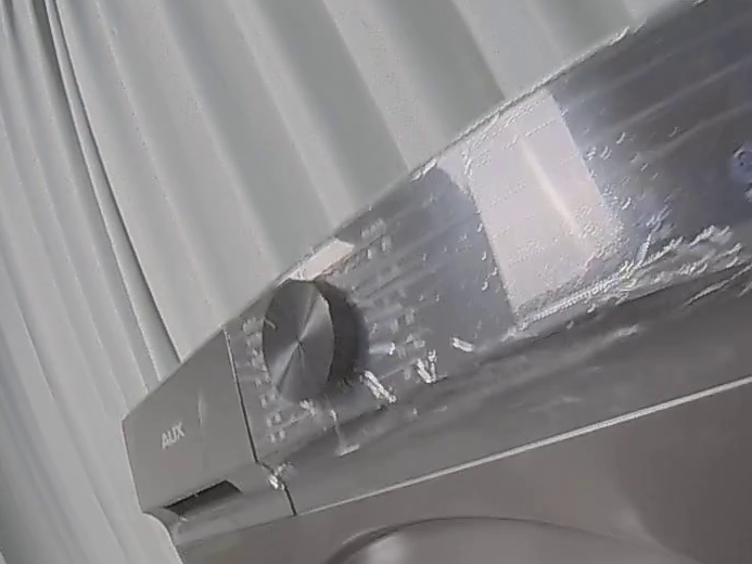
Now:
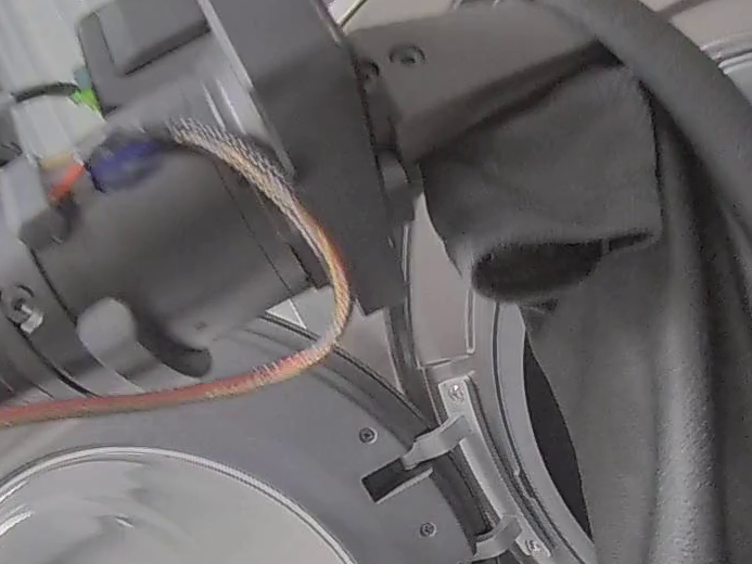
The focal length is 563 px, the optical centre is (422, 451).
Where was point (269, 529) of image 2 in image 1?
out of view
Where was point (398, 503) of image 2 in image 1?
out of view
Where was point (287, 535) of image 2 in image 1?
out of view
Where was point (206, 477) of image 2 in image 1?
out of view
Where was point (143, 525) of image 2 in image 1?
out of view
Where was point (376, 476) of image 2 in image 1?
out of view
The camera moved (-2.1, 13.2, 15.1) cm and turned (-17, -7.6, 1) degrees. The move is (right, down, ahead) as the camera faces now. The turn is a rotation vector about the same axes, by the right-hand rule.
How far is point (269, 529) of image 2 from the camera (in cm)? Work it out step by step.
Match in image 1: out of view, so can't triangulate
Depth ≈ 31.4 cm
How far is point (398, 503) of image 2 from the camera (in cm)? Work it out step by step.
Match in image 1: out of view, so can't triangulate
Depth ≈ 31.9 cm
